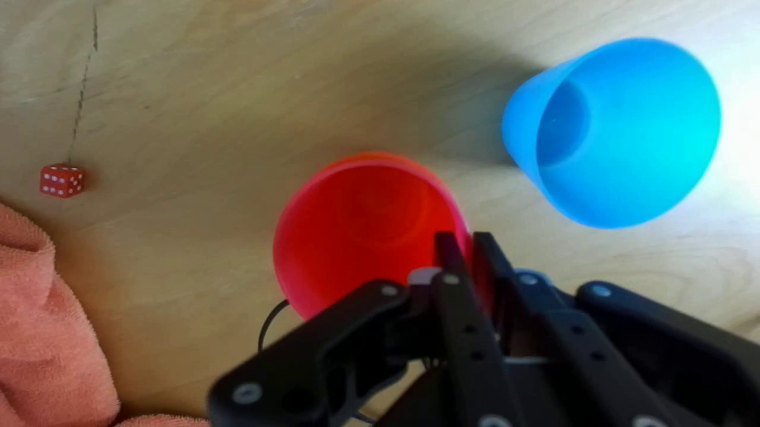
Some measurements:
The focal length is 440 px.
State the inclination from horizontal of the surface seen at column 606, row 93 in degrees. 82
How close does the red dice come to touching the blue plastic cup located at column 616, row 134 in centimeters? 24.1
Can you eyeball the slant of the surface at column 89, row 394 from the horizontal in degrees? 34
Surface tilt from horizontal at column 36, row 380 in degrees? 7
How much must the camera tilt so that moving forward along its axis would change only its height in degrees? 17
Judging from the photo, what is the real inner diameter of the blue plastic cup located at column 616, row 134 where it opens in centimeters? 6.9
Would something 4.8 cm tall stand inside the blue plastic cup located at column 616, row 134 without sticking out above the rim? yep
